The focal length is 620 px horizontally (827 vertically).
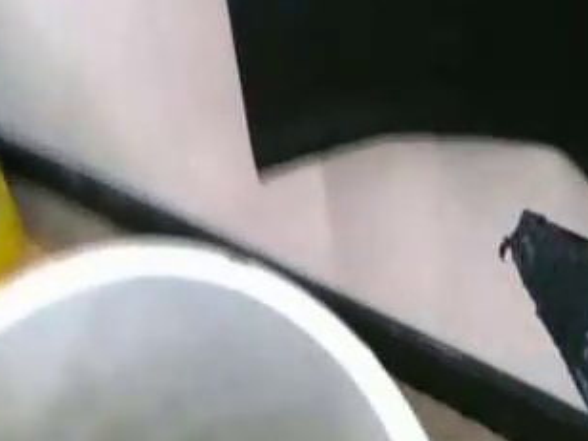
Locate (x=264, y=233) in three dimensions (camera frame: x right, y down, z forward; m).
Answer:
(-0.028, 0.009, 0.554)

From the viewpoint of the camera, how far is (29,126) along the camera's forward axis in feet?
2.18

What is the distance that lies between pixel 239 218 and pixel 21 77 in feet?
0.88

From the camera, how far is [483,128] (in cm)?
37.9

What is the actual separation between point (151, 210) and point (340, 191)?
0.23m

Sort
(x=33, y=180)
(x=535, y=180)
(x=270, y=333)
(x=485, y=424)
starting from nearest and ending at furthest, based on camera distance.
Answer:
(x=270, y=333) → (x=535, y=180) → (x=485, y=424) → (x=33, y=180)

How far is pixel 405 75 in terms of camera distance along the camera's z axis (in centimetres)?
36.1

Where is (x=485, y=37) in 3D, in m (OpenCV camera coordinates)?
(0.096, -0.071, 0.342)

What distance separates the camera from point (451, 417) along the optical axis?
1.762 feet

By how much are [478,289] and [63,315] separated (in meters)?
0.29

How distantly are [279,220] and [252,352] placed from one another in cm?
24.1

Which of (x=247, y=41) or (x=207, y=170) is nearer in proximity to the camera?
(x=247, y=41)

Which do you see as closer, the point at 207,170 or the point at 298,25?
the point at 298,25

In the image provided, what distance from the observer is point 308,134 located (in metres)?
0.38

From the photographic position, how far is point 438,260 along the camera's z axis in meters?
0.47

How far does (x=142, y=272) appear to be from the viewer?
0.29m

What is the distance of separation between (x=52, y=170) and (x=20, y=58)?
11.9 centimetres

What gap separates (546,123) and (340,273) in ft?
0.69

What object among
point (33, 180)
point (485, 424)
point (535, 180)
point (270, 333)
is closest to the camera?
point (270, 333)

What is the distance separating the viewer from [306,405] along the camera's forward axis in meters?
0.29

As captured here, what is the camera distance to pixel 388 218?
47.1 centimetres

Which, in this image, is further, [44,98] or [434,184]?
[44,98]

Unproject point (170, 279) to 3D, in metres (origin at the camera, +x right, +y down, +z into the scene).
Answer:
(-0.059, 0.021, 0.292)
